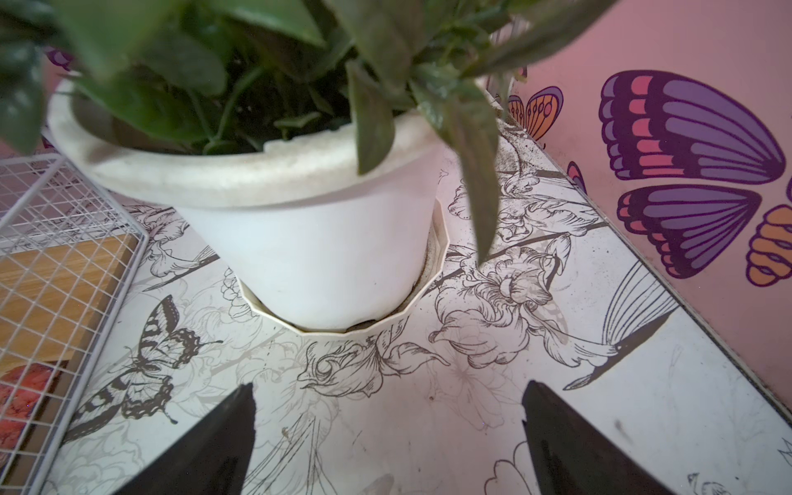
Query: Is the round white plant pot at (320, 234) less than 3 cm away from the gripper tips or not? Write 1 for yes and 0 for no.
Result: 0
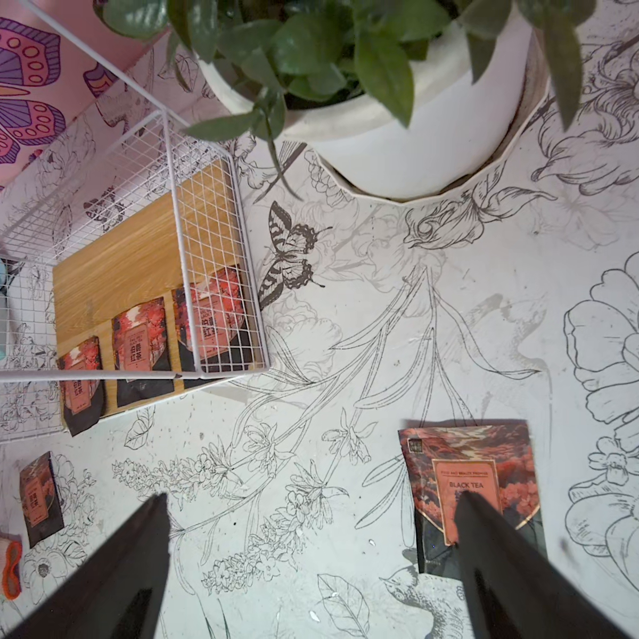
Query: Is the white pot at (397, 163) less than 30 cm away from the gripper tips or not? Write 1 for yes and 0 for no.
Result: 1
